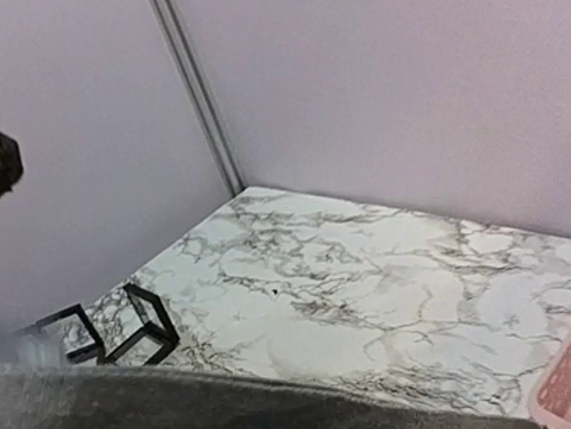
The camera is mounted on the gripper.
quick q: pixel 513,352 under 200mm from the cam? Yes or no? No
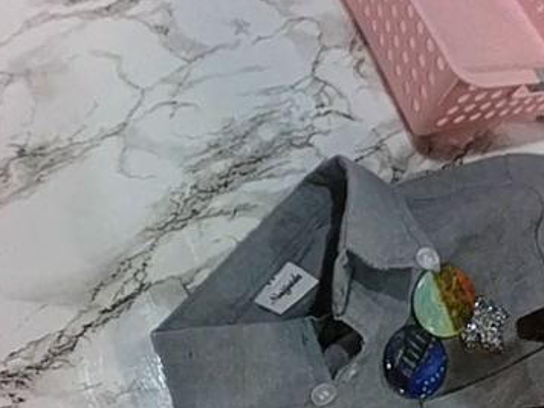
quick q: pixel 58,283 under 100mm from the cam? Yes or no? No
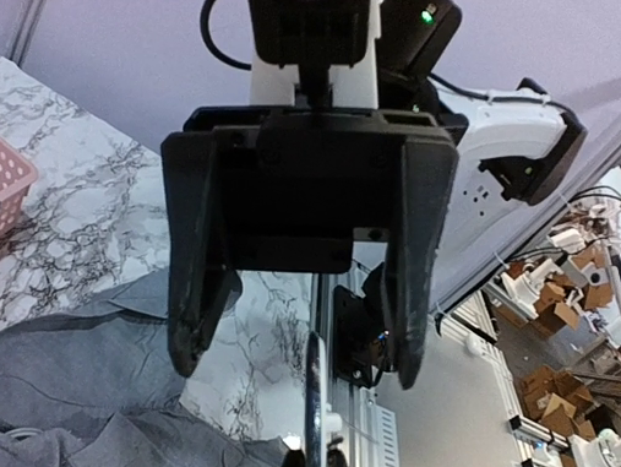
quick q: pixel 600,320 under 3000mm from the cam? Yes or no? No
